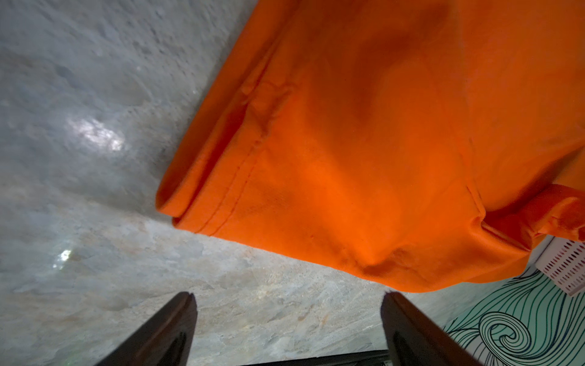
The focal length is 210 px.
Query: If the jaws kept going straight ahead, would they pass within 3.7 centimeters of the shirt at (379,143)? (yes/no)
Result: no
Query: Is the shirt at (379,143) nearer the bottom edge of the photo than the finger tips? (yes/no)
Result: no
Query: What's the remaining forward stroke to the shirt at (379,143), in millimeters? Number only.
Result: 53
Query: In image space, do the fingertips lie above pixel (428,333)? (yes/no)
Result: yes
